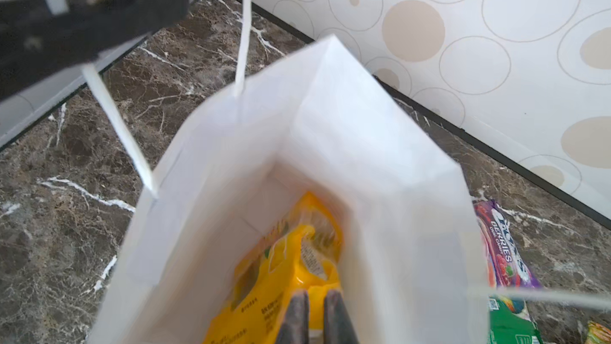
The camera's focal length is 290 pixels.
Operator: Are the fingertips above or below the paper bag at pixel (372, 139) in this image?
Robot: below
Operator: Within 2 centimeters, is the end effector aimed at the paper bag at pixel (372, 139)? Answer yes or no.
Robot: no
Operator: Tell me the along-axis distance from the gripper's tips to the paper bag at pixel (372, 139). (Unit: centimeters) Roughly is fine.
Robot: approx. 12 centimeters
